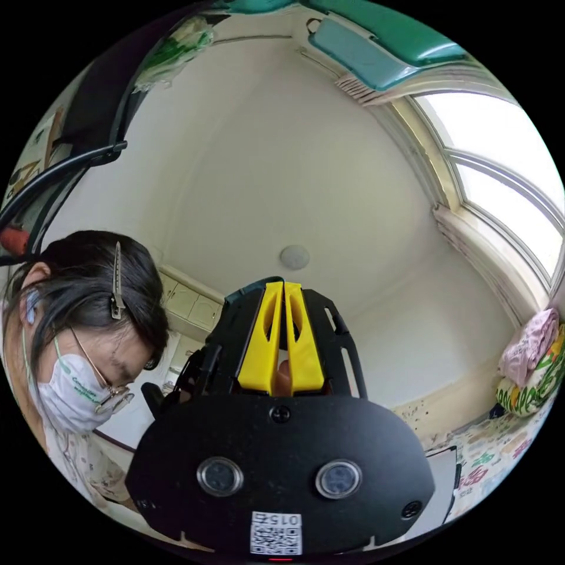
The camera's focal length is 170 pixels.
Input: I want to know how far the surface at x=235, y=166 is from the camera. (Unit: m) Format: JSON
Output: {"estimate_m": 2.587}
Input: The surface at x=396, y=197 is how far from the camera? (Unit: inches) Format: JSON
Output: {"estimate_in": 104.4}
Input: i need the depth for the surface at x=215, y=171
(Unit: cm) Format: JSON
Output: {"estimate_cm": 264.3}
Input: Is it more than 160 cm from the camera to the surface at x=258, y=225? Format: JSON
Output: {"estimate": true}
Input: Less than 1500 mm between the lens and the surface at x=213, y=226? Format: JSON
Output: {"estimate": false}
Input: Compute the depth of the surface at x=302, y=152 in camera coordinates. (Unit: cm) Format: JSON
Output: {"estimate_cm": 237.5}
